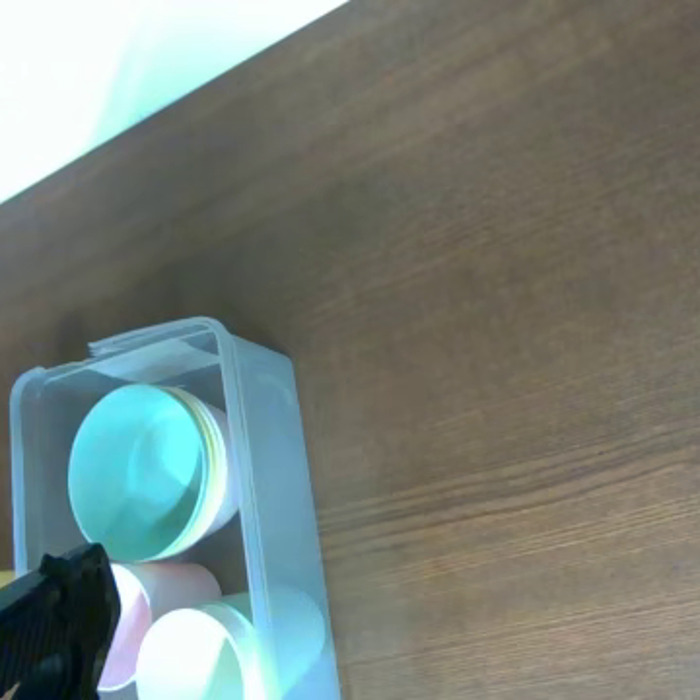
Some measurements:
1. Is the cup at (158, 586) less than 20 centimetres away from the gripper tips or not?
No.
